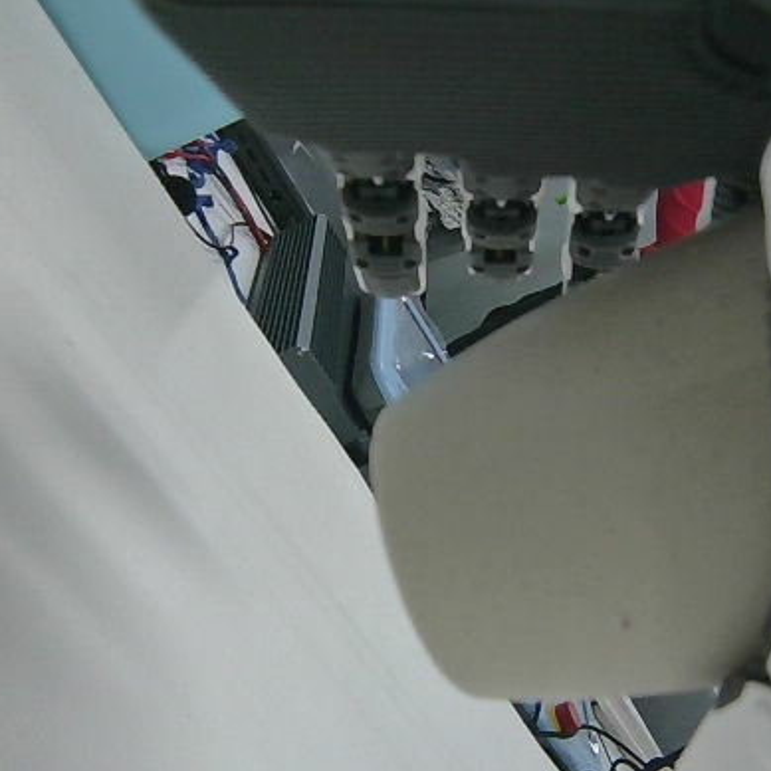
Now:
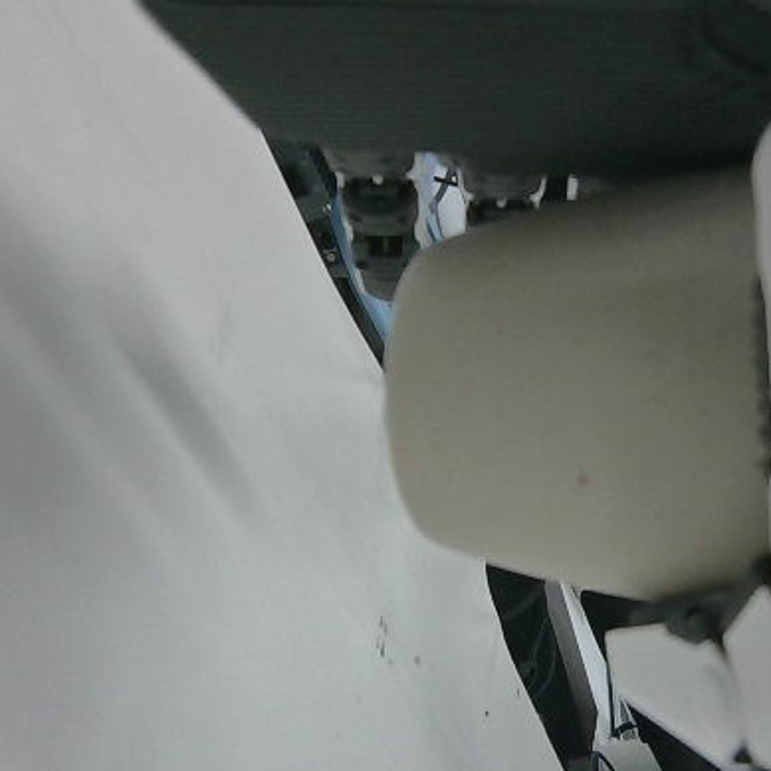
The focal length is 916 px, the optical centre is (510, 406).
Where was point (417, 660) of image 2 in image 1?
out of view
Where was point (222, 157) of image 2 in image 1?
[485, 716]
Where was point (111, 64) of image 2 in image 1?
[442, 716]
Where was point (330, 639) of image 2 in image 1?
out of view
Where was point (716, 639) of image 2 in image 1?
on the gripper
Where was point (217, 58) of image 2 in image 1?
on the gripper
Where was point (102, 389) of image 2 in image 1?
out of view
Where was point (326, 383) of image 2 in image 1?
out of view
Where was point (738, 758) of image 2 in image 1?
on the gripper
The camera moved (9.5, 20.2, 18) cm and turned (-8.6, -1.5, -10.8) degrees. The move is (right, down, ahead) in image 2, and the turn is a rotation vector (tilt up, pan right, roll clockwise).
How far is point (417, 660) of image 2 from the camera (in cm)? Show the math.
Same point in image 1: out of view, so can't triangulate
Depth ≈ 47.5 cm
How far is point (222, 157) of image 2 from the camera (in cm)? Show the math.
Same point in image 1: (485, 716)
Lens distortion: small
Corrected for the turn = (485, 716) rotated by (8.6, 1.5, 10.8) degrees = (467, 562)
Disparity in y = 562 - 157 = 405 px
Pixels from centre = 562 - 406 = 156 px
Depth = (focal length * move down - pixels from centre * move ahead) / disparity = (916 * 20.2 - 156 * 18) / 405 = (18503.2 - 2808) / 405 = 15695.2 / 405 = 38.8 cm
